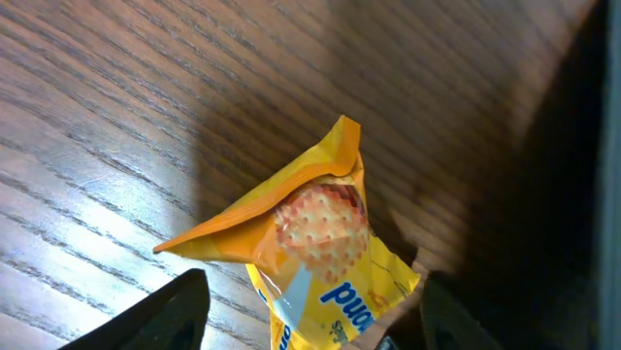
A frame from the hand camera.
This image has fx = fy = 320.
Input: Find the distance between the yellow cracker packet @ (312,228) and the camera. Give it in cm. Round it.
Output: about 8cm
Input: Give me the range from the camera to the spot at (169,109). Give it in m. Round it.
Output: about 0.10m
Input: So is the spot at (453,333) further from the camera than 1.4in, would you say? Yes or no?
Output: yes
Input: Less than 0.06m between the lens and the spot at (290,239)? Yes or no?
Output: no
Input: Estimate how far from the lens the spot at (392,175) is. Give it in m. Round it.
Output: about 0.12m
